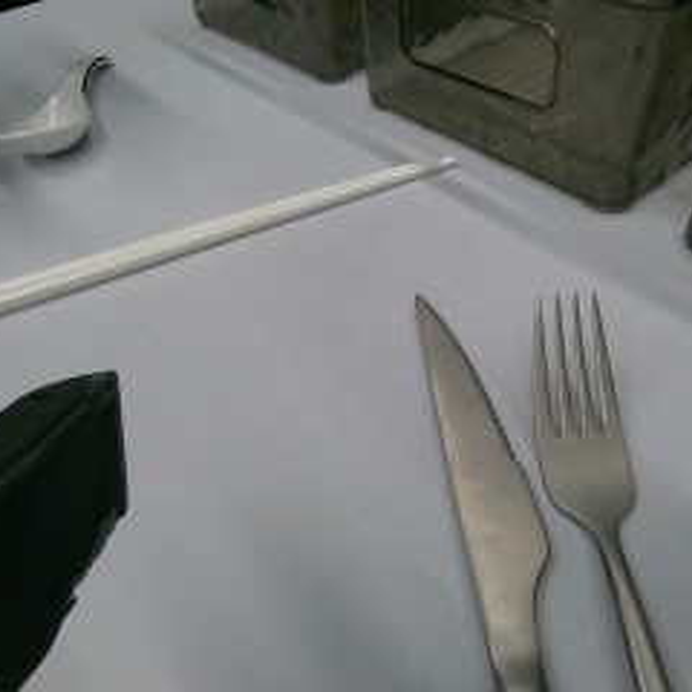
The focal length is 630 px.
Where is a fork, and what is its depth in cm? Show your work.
Pixel: (580, 431)
Edge pixels: (557, 504), (633, 490)
Size in the image = sqrt((633 - 557)**2 + (504 - 490)**2) = 77 px
Physical size ~ 2.0 cm
Distance from the camera = focal length * physical size / size in the image = 630 * 2.0 / 77 = 16.4 cm
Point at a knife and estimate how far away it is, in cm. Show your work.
Pixel: (494, 503)
Edge pixels: (458, 499), (528, 484)
Size in the image = sqrt((528 - 458)**2 + (499 - 484)**2) = 72 px
Physical size ~ 1.9 cm
Distance from the camera = focal length * physical size / size in the image = 630 * 1.9 / 72 = 16.6 cm
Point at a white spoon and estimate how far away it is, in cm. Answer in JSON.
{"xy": [53, 128], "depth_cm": 31.9}
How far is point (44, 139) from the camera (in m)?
0.316
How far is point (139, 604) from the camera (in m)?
0.159
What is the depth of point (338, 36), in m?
0.326
